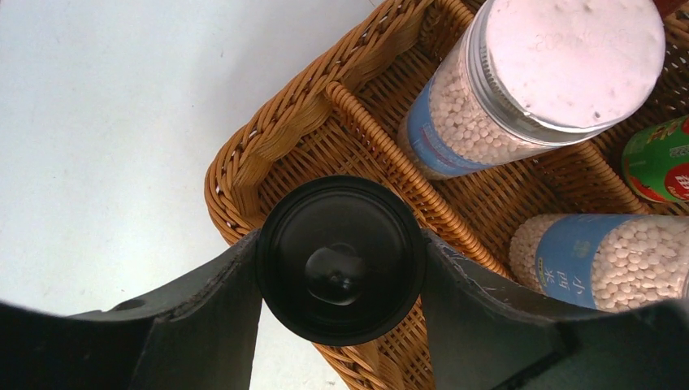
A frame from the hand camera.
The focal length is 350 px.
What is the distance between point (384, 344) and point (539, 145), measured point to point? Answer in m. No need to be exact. They're about 0.18 m apart.
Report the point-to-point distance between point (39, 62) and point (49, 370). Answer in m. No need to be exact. I'd say 0.33 m.
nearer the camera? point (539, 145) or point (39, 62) I'd say point (539, 145).
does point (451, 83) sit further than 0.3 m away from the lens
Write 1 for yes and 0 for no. 0
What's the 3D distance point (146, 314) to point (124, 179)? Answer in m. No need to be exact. Best guess: 0.24 m.
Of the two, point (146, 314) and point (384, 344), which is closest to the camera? Point (146, 314), I think.
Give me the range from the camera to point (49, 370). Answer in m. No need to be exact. Point (49, 370) sits about 0.04 m away.
